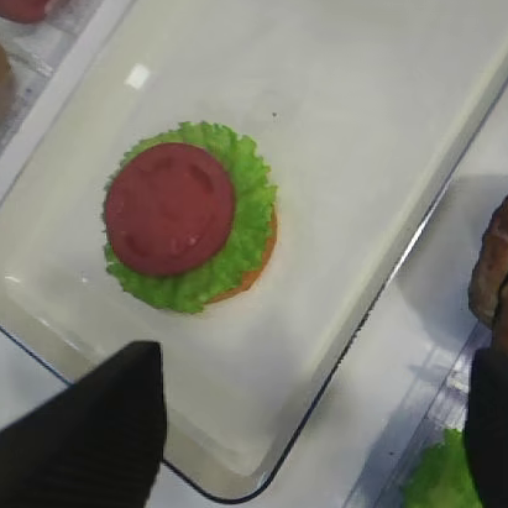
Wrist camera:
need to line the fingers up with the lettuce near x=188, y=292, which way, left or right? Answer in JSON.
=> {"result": "left"}
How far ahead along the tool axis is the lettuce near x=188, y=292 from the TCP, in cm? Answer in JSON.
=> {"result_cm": 21.5}
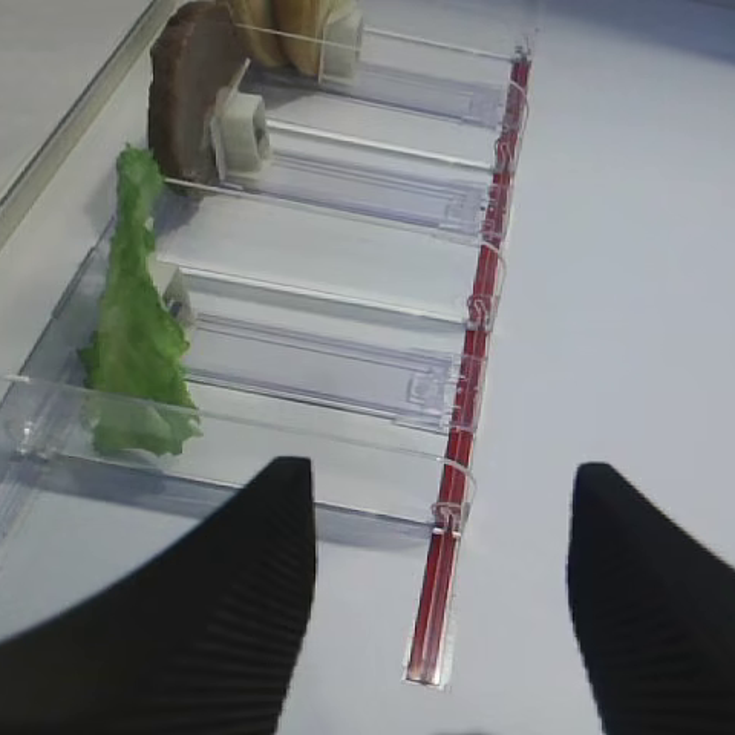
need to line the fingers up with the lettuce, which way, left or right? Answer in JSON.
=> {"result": "left"}
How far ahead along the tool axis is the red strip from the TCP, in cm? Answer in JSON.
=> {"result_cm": 13.2}
